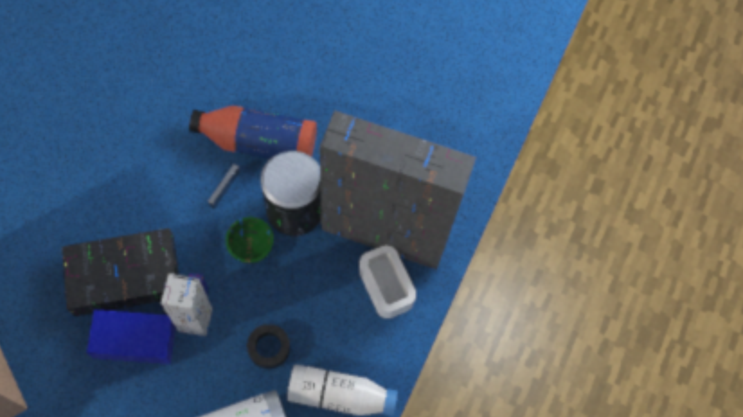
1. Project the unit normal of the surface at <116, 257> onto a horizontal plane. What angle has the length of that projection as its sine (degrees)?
0 degrees.
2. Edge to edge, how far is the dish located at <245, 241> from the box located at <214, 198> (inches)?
1.5 inches.
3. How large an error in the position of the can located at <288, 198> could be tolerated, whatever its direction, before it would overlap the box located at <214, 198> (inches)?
2.1 inches.
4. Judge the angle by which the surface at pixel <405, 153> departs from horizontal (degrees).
0 degrees.
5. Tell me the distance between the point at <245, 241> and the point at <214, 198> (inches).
2.7 inches.
